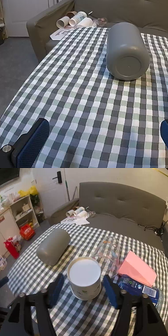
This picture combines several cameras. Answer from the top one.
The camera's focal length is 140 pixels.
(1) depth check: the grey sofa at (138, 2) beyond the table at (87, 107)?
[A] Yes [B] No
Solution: A
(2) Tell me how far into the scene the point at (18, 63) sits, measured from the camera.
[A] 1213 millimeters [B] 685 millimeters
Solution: A
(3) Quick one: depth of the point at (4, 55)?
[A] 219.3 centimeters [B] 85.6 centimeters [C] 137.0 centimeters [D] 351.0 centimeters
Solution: C
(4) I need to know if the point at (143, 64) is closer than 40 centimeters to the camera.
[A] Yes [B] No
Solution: A
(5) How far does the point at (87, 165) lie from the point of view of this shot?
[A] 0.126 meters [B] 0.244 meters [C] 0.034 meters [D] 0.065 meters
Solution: A
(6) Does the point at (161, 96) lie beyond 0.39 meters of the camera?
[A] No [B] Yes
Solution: A
